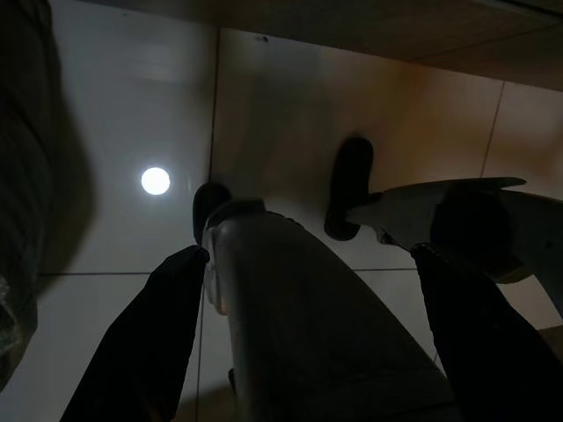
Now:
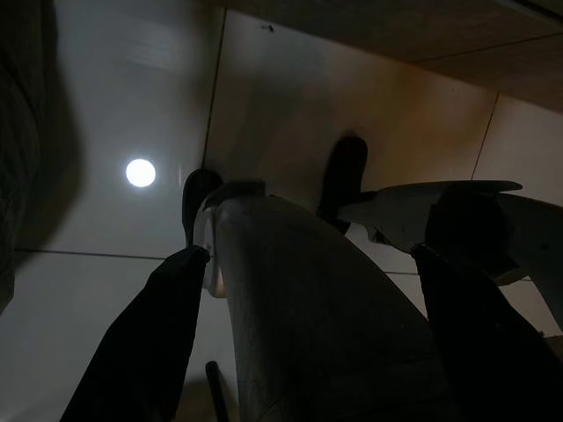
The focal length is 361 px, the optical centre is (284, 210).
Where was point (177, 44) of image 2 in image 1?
[175, 63]
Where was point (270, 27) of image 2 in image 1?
[264, 38]
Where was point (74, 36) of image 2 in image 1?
[77, 66]
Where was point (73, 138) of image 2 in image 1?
[83, 163]
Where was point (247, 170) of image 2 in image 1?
[254, 180]
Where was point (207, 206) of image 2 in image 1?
[209, 225]
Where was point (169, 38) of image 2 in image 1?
[167, 58]
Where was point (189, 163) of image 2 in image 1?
[197, 174]
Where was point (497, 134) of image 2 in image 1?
[506, 123]
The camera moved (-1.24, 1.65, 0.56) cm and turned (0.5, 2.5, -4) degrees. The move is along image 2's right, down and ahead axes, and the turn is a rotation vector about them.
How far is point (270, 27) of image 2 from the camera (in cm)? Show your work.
In image 1: (264, 38)
Lens distortion: small
Without the rotation = (264, 38) rotated by (-0.5, -2.5, 4) degrees = (260, 40)
Disparity in y = 40 - 27 = 13 px
Pixels from centre = 40 - 210 = -170 px
Depth = (focal length * move down - pixels from centre * move ahead) / disparity = (361 * 1.65 - (-170) * 0.56) / 13 = (595.65 - (-95.2)) / 13 = 690.85 / 13 = 53.1 cm
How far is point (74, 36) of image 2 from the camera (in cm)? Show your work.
In image 1: (77, 66)
Lens distortion: small
Without the rotation = (77, 66) rotated by (-0.5, -2.5, 4) degrees = (67, 51)
Disparity in y = 51 - 36 = 15 px
Pixels from centre = 51 - 210 = -159 px
Depth = (focal length * move down - pixels from centre * move ahead) / disparity = (361 * 1.65 - (-159) * 0.56) / 15 = (595.65 - (-89.04)) / 15 = 684.69 / 15 = 45.6 cm
